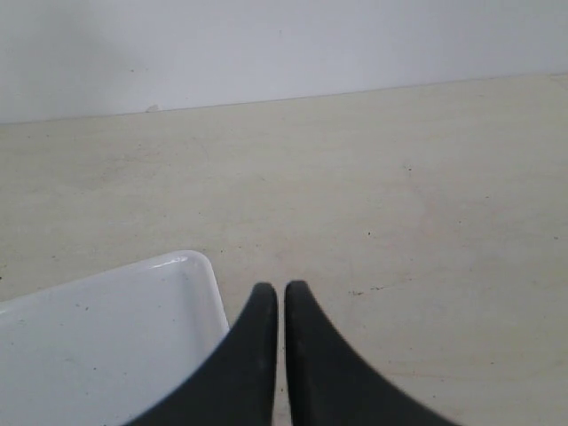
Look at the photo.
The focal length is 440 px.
Prompt: What is the depth value of the point at <393, 276>? (in cm)
Response: 36.5

Prompt: Out of the point at <194, 327> and the point at <373, 211>, which one is the farther away?
Response: point at <373, 211>

Prompt: Using depth, how far is the point at <245, 15> from the point at <194, 327>? (in cm)
Response: 45.6

